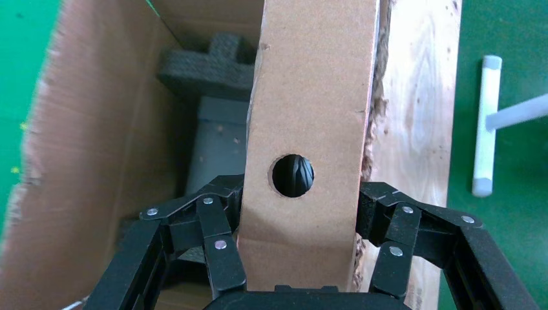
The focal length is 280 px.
### Tell me if the box at (311, 116) is beyond 7 cm from the camera. Write 1 for yes and 0 for no.
1

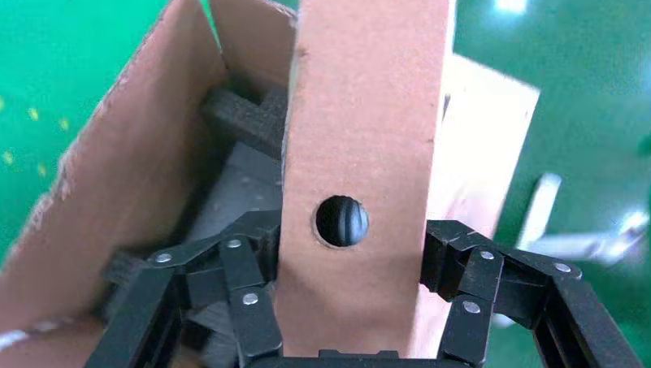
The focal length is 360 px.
### Tell me if the black foam inserts at (241, 121) is beyond 30 cm from the camera. Write 1 for yes and 0 for no.
1

